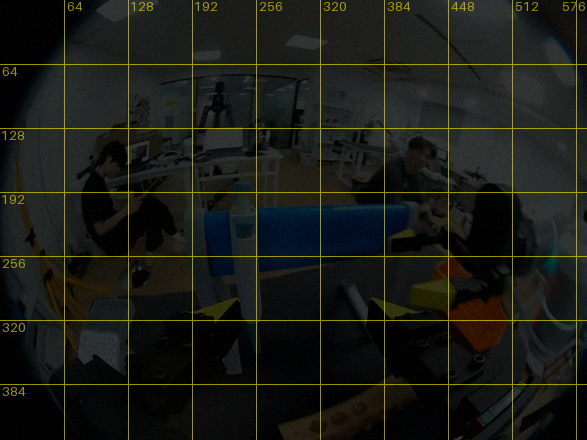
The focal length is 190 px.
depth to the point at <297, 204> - 2.52 metres
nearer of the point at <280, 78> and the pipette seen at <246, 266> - the pipette seen at <246, 266>
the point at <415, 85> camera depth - 3.02 metres
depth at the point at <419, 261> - 0.57 metres
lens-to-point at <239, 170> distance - 3.32 metres
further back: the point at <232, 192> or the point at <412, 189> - the point at <232, 192>
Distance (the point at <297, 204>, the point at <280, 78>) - 4.40 metres
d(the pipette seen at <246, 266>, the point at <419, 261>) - 0.60 metres
